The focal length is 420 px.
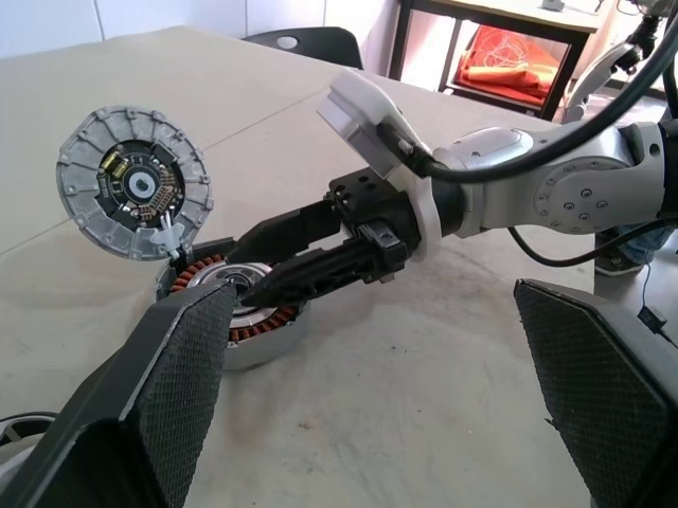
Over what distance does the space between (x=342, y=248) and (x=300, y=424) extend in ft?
0.28

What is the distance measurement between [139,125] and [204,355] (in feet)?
0.48

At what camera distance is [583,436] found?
0.248 ft

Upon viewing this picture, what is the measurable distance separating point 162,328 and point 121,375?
0.43 inches

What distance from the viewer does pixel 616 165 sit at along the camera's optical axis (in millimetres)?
212

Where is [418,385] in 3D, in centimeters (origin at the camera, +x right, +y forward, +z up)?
(4.4, 22.0, -6.8)

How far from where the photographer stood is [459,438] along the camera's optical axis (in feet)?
0.65

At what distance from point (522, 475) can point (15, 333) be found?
0.852ft

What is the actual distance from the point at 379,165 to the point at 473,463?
5.76 inches

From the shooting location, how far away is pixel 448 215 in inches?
9.17

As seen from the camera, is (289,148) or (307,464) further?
(289,148)

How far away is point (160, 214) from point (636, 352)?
0.666 feet

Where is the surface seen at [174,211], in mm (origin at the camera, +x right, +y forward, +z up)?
(-83, 214, 24)

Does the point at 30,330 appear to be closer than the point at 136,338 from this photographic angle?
No

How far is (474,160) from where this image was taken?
8.85 inches

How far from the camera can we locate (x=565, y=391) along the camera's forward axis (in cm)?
8.0

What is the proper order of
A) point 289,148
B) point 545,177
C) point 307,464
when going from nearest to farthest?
point 307,464
point 545,177
point 289,148

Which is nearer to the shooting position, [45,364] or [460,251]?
[45,364]

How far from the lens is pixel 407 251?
0.711 ft

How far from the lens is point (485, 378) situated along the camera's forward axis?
22.8 cm

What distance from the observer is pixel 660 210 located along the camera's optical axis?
0.732 feet

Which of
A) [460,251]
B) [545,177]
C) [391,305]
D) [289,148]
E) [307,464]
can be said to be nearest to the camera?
[307,464]

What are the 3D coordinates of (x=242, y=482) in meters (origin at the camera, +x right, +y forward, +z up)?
(-0.039, 0.172, -0.094)
